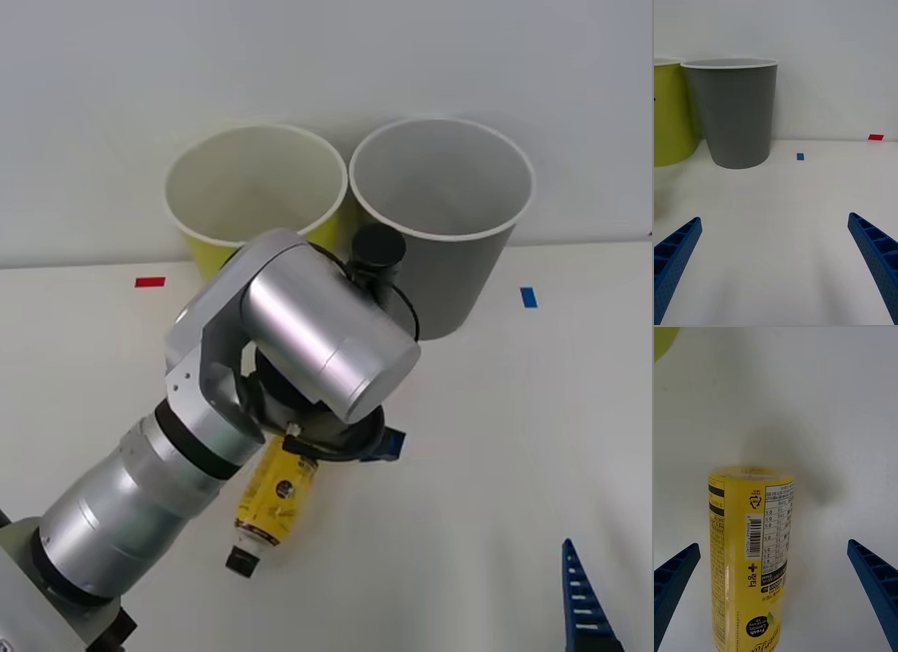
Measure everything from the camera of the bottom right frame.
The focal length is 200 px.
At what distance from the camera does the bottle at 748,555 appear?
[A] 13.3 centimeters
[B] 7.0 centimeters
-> [A]
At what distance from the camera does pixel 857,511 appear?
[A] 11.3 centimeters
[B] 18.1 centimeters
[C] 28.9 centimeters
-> [B]
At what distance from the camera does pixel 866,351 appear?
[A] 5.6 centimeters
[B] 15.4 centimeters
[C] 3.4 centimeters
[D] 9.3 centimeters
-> [B]
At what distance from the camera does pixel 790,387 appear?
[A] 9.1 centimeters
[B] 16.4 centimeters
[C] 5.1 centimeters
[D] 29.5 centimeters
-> [B]
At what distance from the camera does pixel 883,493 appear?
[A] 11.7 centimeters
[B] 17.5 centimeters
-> [B]
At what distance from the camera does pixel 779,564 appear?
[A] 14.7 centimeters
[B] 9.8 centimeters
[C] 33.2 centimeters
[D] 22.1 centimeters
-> [A]
